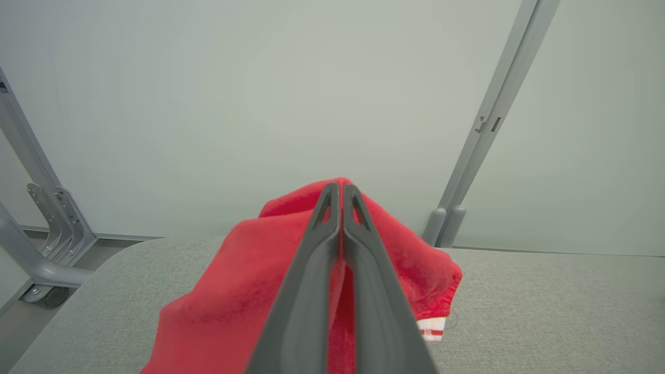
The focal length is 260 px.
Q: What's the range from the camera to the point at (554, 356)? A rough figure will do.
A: I'd say 0.22 m.
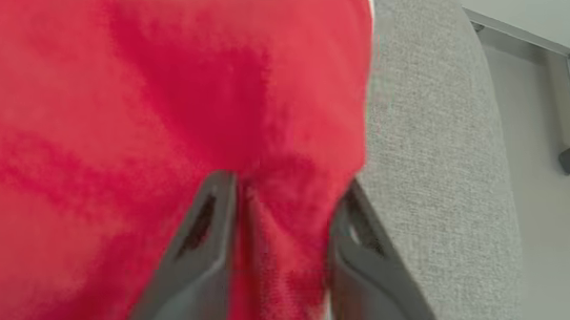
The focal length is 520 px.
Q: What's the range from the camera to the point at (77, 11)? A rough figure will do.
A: I'd say 0.15 m.
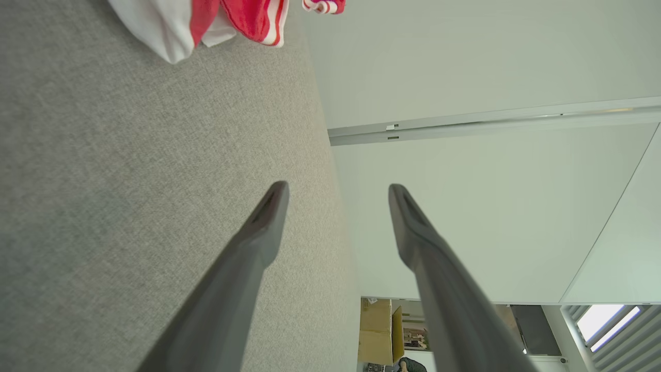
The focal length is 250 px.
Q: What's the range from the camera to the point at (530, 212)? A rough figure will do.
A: I'd say 0.84 m.
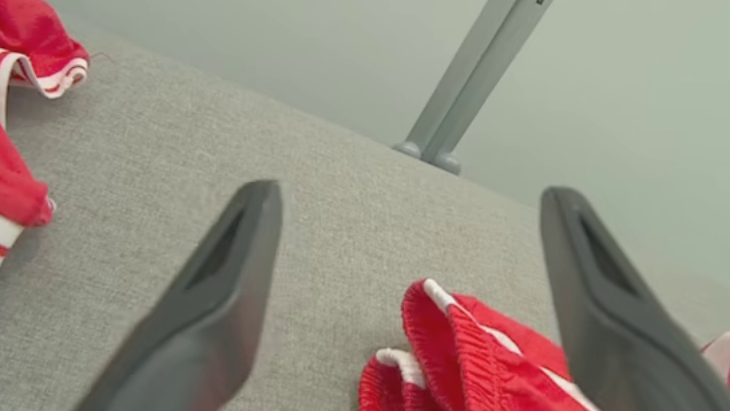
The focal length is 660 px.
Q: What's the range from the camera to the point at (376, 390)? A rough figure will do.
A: I'd say 0.27 m.
